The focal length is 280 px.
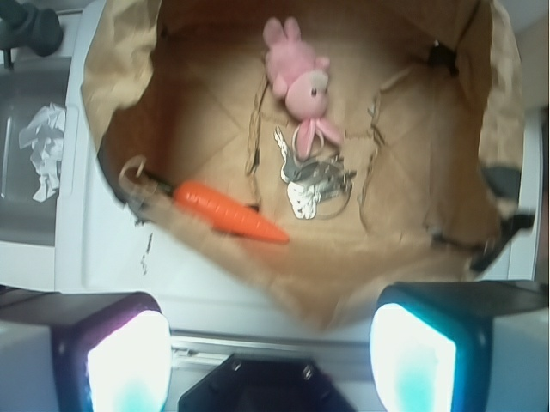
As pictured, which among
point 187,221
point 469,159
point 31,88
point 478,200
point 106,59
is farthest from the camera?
point 31,88

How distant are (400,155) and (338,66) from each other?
3.86 inches

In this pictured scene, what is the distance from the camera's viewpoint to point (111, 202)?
0.252m

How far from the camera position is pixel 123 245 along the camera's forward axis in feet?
0.825

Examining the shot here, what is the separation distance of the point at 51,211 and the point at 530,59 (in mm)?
483

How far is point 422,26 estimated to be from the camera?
196 millimetres

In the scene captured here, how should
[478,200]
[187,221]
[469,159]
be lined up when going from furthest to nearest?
1. [469,159]
2. [478,200]
3. [187,221]

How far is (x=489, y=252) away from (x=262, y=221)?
0.497ft

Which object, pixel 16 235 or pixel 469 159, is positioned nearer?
pixel 469 159

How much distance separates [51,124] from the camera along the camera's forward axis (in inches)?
10.79

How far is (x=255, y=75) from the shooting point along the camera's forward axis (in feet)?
0.815

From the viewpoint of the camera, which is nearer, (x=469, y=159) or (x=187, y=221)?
(x=187, y=221)

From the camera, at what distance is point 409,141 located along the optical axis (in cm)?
25.0

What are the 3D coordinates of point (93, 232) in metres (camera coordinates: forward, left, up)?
(0.251, 0.153, -0.020)

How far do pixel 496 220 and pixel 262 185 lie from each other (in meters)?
0.168

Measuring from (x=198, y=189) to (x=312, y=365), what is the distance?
17.6cm

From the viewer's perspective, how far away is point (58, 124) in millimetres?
273

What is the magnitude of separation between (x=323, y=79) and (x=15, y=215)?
0.333 m

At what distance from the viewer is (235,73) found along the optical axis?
24.8 centimetres

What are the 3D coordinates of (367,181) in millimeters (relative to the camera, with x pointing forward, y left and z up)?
(251, -94, 25)

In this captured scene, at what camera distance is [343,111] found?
0.253m

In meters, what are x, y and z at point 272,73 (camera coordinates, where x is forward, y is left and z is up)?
(0.228, -0.009, 0.111)
